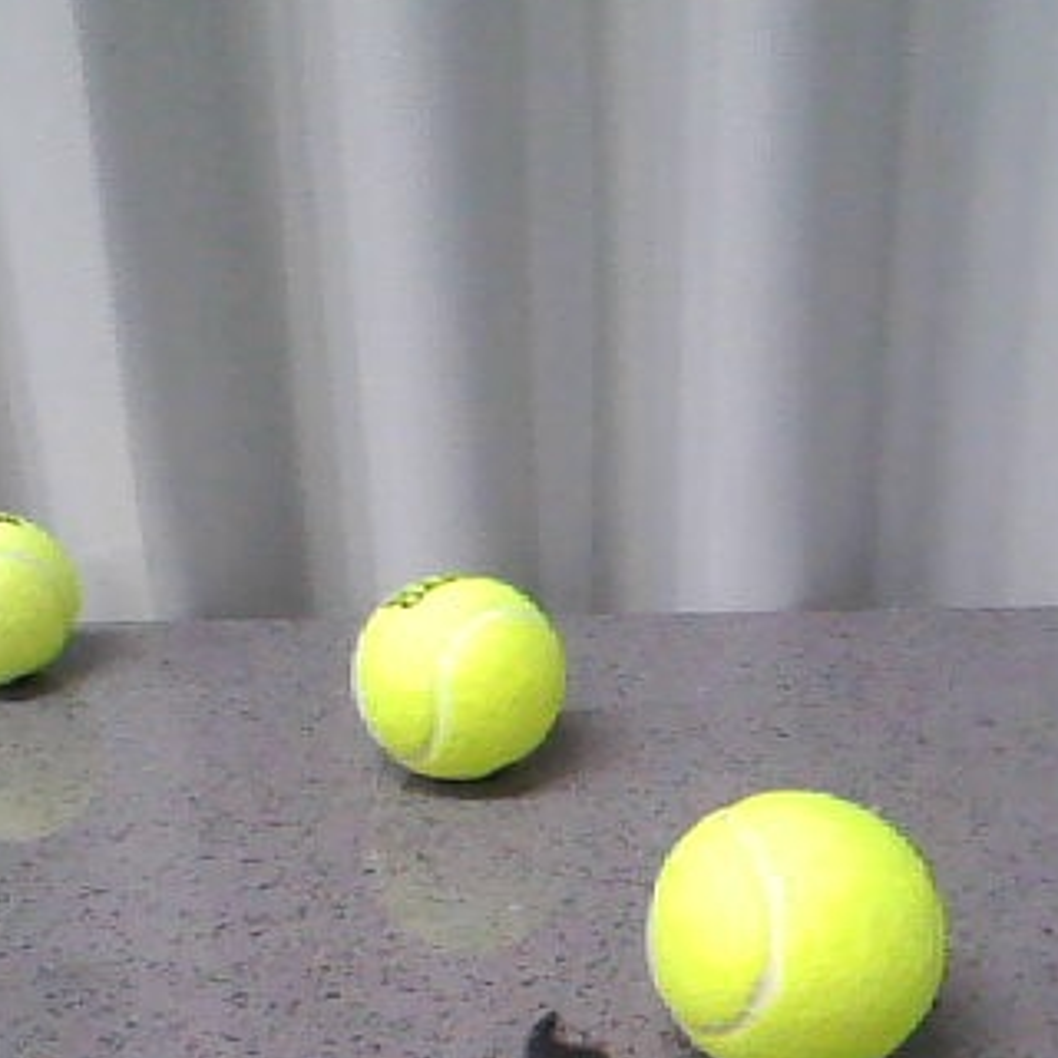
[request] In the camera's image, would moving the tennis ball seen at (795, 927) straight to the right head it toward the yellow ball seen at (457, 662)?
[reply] no
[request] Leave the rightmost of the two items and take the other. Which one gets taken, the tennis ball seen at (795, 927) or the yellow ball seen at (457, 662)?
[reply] the yellow ball
